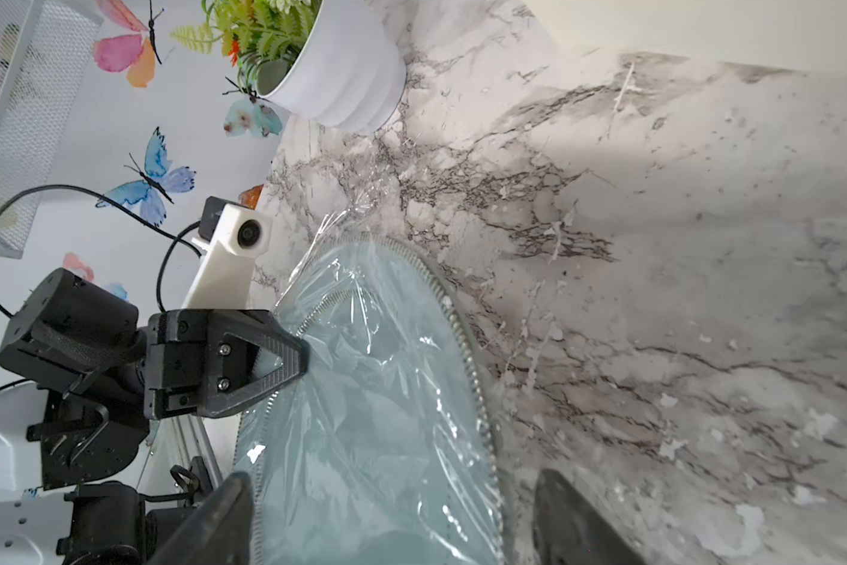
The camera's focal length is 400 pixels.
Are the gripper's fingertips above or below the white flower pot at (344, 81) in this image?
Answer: below
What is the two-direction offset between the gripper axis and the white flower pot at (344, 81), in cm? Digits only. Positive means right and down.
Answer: -3.7, -6.5
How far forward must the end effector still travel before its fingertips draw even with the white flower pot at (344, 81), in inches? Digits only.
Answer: 13.3
